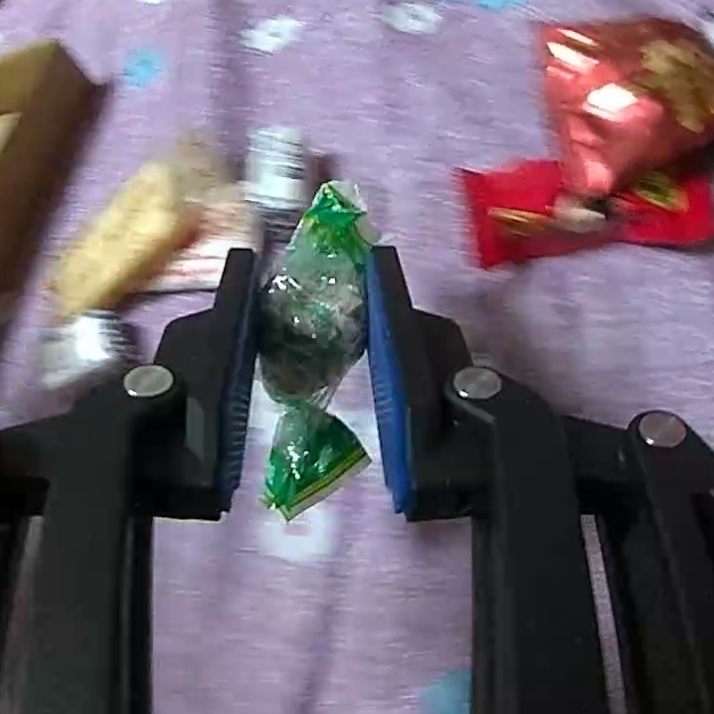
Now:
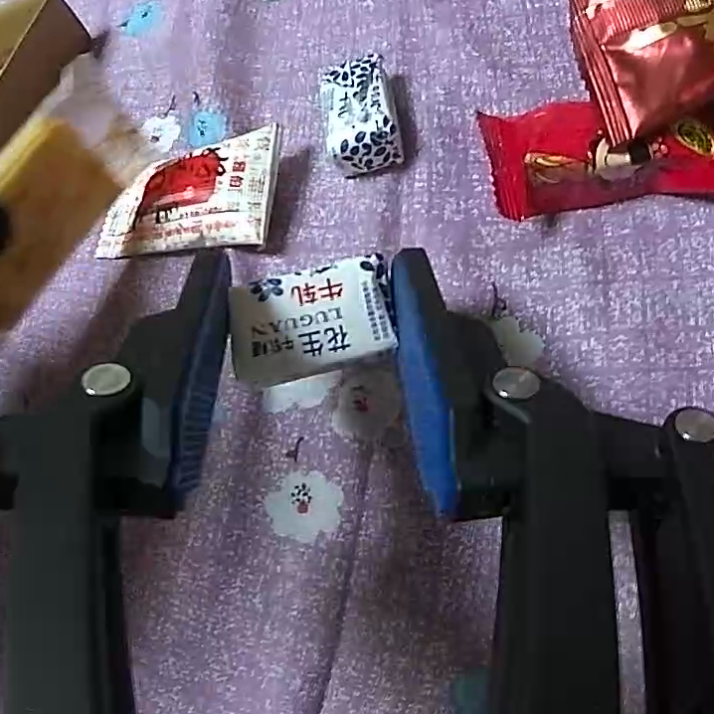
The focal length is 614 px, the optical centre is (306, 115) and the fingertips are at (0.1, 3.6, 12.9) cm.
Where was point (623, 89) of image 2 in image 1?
[588, 150]
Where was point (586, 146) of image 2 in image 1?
[553, 203]
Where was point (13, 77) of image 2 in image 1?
[21, 123]
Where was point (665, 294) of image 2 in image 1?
[627, 338]
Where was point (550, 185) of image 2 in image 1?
[520, 237]
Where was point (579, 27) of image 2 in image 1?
[548, 88]
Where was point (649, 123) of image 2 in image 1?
[614, 181]
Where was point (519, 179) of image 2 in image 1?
[491, 232]
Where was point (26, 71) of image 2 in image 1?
[33, 117]
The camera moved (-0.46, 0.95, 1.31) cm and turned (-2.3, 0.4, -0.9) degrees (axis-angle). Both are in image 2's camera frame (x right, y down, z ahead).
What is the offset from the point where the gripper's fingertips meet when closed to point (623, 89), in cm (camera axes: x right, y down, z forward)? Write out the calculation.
Same point in image 1: (588, 150)
Lens distortion: too large to triangulate
Depth by eye ~ 12.9 cm
Right of the camera ~ 7.4 cm
Down from the camera ~ -0.6 cm
Offset = (right, down, depth) - fingertips = (7.4, -0.6, 12.9) - (0.1, 3.6, 12.9) = (7.3, -4.2, 0.0) cm
Between the fingers? no
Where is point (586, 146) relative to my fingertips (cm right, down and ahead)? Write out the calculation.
Same point in image 1: (553, 203)
Lens distortion: too large to triangulate
Depth by eye ~ 13.1 cm
Right of the camera ~ 6.4 cm
Down from the camera ~ 0.7 cm
Offset = (right, down, depth) - fingertips = (6.4, 0.7, 13.1) - (0.1, 3.6, 12.9) = (6.3, -2.9, 0.2) cm
Between the fingers? no
